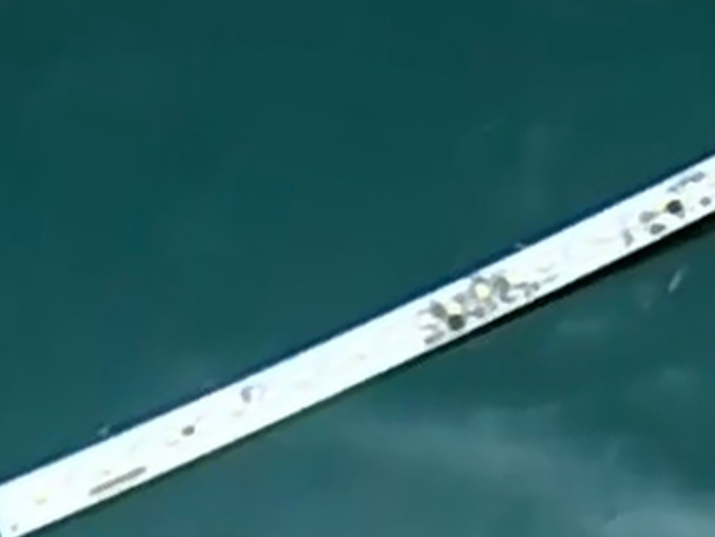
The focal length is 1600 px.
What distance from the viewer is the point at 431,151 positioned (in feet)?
1.683

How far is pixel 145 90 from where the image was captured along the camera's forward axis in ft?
1.768

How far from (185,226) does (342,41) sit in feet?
0.297

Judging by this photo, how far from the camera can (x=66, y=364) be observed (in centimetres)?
47.7

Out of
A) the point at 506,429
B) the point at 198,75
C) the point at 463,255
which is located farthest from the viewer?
the point at 198,75

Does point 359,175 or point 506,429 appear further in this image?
point 359,175

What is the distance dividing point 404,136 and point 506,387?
0.342 feet

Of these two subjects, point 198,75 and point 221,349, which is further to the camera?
point 198,75

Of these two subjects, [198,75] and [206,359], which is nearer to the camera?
[206,359]

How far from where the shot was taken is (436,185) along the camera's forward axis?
0.506 metres

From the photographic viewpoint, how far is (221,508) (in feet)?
1.448

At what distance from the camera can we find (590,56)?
0.533m

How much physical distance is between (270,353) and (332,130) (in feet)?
0.275

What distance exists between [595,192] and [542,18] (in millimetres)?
76

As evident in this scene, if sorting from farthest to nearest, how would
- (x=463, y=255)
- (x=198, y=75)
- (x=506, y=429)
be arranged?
(x=198, y=75), (x=463, y=255), (x=506, y=429)

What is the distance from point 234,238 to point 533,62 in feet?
0.391

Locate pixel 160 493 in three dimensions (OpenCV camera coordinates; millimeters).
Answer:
(-55, 63, 450)

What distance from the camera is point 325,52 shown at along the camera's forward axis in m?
0.541

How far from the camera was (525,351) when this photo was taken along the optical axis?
0.459 metres

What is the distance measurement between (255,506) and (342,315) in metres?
0.070

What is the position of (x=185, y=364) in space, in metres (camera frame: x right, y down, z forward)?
(-0.051, 0.028, 0.478)

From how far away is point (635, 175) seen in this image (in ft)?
1.641

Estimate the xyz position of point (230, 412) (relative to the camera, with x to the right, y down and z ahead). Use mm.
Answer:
(-37, 41, 461)
